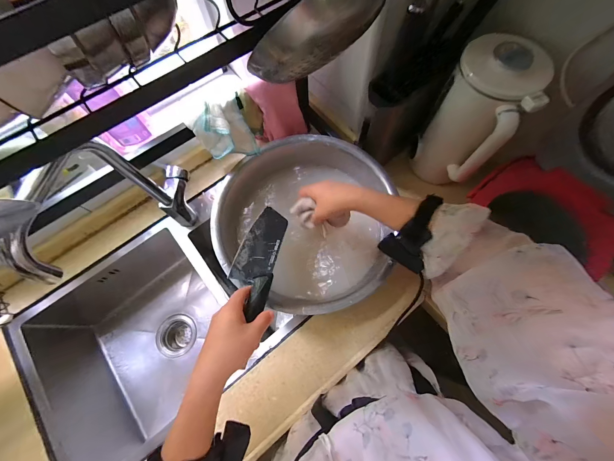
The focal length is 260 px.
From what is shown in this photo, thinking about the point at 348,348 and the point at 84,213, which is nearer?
the point at 348,348

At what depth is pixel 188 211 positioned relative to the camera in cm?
60.5

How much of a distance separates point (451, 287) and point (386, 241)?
0.351 ft

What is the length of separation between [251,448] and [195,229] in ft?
1.524

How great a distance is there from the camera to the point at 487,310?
28.9cm

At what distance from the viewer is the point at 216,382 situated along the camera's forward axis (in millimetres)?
287

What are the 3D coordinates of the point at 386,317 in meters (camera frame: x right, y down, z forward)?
(0.167, 0.182, 0.544)

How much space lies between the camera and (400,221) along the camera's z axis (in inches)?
14.35

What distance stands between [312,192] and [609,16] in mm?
493

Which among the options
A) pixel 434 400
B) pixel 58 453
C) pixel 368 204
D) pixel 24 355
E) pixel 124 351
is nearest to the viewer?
pixel 434 400

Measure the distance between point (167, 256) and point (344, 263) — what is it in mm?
607

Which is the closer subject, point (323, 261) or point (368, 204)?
point (368, 204)

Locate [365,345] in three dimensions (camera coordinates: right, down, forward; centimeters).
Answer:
(11.9, 23.5, 52.8)

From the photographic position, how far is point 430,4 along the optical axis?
0.419 m

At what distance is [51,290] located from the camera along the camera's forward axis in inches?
23.01

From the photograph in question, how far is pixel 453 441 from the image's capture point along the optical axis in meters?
0.221

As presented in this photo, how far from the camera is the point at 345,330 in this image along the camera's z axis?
535 mm

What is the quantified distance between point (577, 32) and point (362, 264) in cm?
51.1

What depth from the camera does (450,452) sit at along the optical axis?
21.3 cm

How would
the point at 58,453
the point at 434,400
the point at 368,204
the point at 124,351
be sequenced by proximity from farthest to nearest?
the point at 124,351, the point at 58,453, the point at 368,204, the point at 434,400

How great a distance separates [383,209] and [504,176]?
0.393 meters

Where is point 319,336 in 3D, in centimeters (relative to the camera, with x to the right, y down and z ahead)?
(2.7, 22.0, 53.6)

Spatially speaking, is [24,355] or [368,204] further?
[24,355]
